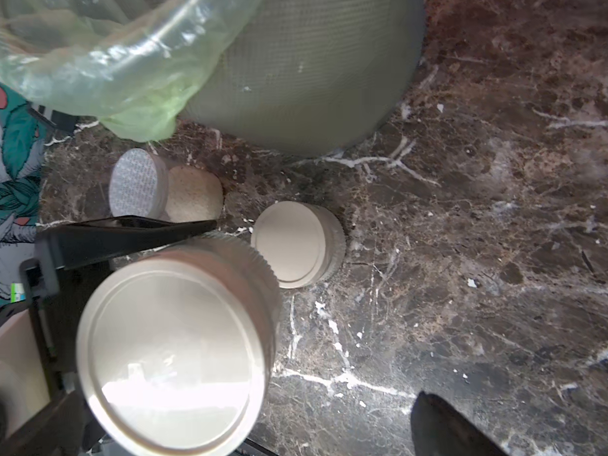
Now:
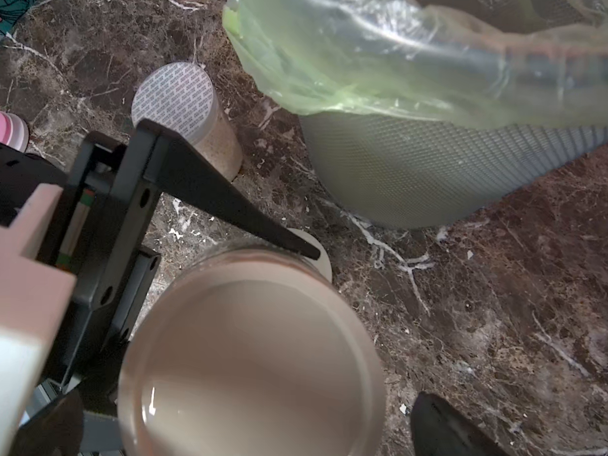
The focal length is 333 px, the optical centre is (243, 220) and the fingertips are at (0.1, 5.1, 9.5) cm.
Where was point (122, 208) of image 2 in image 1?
[59, 298]
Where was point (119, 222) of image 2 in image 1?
[64, 307]
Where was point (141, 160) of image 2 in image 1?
[49, 259]
